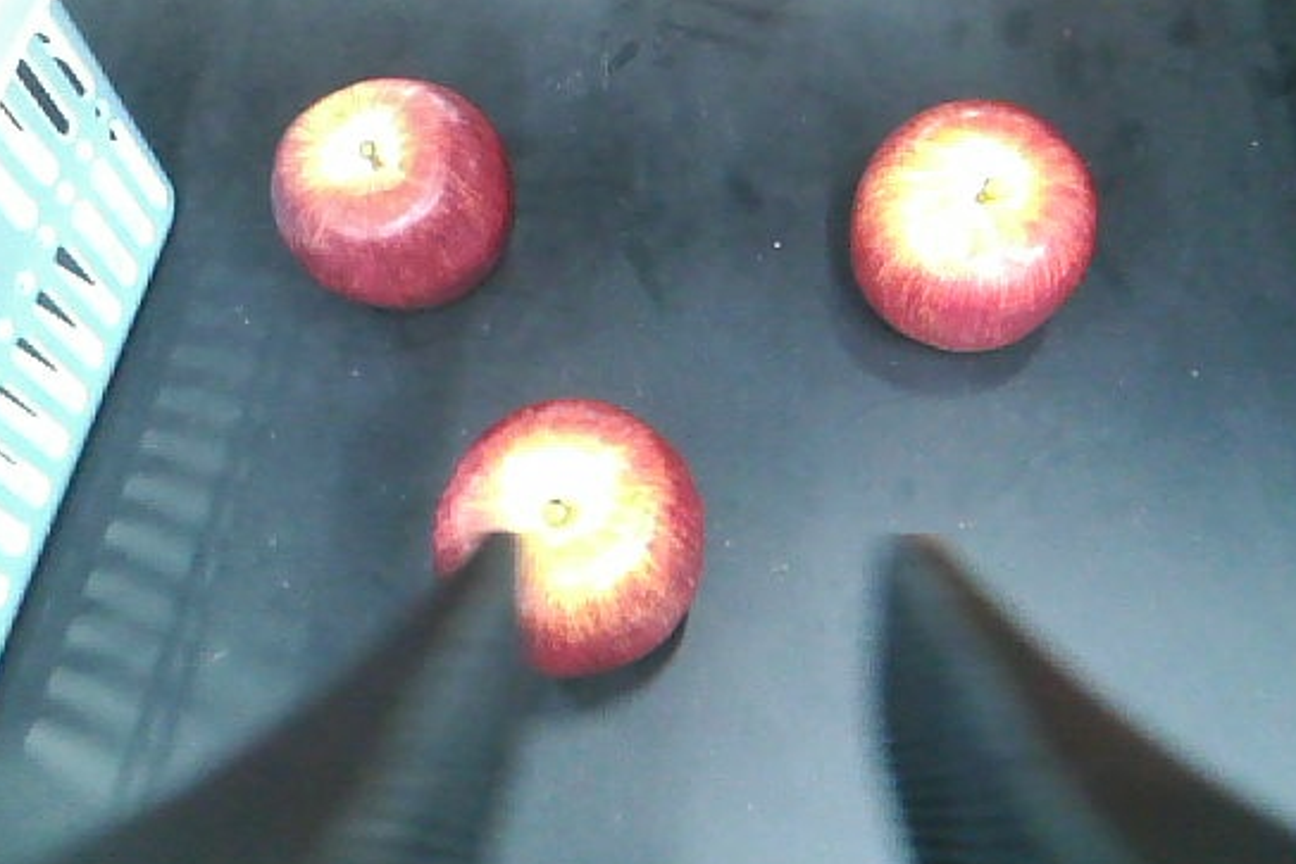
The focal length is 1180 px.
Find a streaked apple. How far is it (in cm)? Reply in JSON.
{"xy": [973, 236], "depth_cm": 36.7}
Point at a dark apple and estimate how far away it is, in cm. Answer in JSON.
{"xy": [389, 177], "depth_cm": 38.0}
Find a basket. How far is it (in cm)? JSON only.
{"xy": [60, 205], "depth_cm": 36.9}
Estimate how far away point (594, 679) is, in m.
0.369
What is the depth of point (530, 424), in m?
0.338
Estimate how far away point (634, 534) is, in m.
0.325
